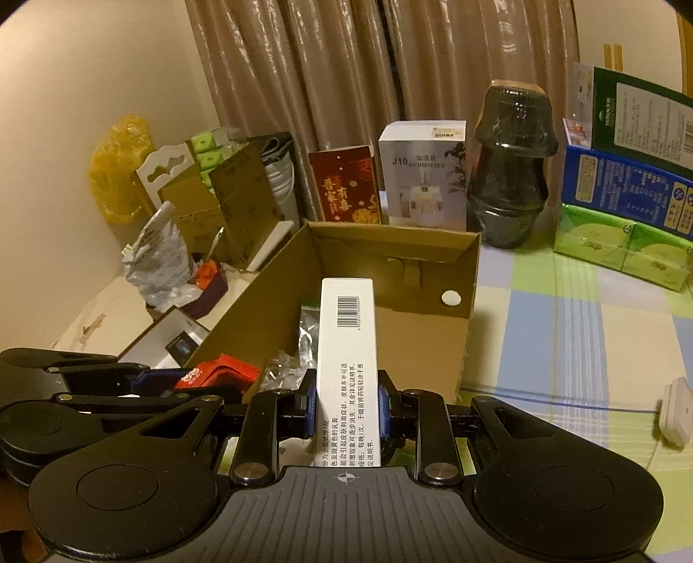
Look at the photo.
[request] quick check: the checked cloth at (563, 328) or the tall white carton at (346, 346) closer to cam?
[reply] The tall white carton.
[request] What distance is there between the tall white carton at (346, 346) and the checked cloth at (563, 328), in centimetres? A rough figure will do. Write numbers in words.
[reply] Thirty-six centimetres.
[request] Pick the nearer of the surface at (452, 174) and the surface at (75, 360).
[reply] The surface at (75, 360).
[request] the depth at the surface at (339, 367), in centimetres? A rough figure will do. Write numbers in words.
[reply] Twelve centimetres.
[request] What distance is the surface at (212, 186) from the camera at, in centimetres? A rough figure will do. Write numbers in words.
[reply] Ninety-eight centimetres.
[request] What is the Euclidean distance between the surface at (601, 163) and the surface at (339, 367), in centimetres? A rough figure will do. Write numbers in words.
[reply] Forty-seven centimetres.
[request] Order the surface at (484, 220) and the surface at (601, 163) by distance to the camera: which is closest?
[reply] The surface at (601, 163).
